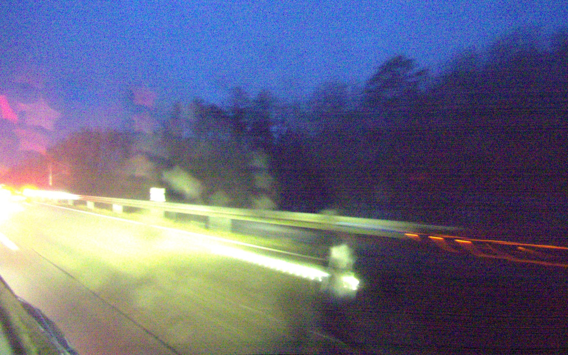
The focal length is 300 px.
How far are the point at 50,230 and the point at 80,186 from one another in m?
76.0

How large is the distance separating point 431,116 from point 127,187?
50181mm

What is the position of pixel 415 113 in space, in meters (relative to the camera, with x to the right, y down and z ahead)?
(16.27, -7.38, 35.28)

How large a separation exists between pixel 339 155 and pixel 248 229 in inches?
611

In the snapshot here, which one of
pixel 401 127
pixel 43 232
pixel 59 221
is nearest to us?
pixel 43 232

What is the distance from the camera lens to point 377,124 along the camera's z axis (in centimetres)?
4297

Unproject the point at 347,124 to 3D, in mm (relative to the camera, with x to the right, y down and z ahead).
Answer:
(9019, -6631, 39082)

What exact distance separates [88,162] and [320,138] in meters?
69.0

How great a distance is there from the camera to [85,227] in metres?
9.93

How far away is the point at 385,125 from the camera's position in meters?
41.9

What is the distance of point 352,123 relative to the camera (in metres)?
39.4

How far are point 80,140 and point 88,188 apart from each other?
11.9 metres

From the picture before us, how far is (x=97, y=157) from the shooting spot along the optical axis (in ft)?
249

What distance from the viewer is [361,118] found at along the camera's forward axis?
125 ft

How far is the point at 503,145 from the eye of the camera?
101ft

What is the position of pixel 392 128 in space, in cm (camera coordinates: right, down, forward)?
(1529, -626, 3991)

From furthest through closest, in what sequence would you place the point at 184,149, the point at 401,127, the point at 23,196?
the point at 184,149 > the point at 401,127 > the point at 23,196

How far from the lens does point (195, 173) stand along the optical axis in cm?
6368

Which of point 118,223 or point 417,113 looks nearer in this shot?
point 118,223

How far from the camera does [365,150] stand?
44.1 meters

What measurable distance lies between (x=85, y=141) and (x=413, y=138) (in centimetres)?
8142

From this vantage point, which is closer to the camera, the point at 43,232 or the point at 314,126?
the point at 43,232

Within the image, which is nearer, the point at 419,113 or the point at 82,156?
the point at 419,113
